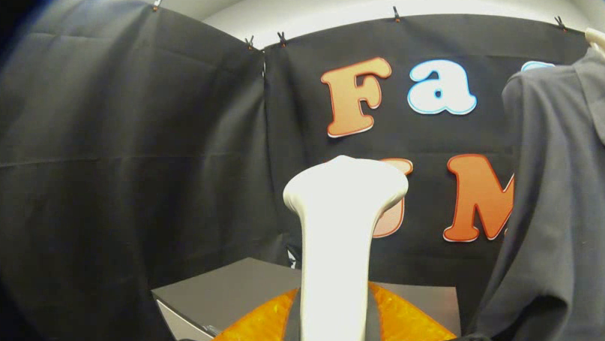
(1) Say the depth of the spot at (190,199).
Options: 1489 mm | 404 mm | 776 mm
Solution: 776 mm
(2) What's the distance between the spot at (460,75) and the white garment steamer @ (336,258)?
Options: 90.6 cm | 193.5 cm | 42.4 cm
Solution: 90.6 cm
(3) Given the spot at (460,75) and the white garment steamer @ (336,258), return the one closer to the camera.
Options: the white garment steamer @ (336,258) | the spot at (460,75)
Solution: the white garment steamer @ (336,258)
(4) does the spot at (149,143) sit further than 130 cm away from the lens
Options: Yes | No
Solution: No
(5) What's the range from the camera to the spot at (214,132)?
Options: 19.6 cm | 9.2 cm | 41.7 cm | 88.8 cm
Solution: 88.8 cm
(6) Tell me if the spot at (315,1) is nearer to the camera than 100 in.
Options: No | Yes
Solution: Yes
